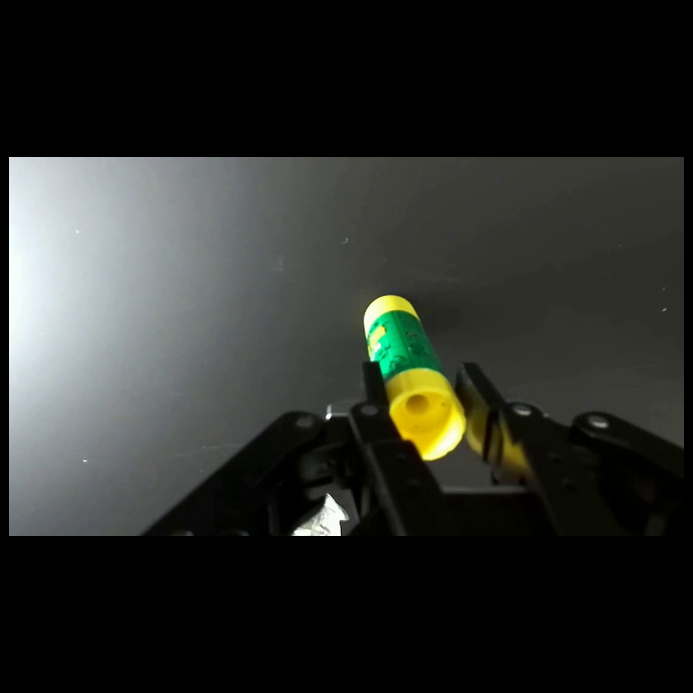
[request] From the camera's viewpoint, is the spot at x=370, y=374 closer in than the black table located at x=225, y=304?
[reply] yes
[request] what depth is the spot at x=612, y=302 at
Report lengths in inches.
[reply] 10 in
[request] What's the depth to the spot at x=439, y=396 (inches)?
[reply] 6 in
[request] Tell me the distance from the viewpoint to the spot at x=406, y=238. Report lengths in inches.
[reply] 10 in
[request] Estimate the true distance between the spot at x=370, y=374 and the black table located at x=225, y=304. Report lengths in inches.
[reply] 5 in
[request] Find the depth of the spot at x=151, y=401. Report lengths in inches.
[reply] 11 in
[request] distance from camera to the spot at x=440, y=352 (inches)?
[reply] 11 in
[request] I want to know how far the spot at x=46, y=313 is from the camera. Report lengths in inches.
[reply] 10 in
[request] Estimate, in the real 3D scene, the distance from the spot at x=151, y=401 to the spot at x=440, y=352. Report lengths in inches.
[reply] 7 in
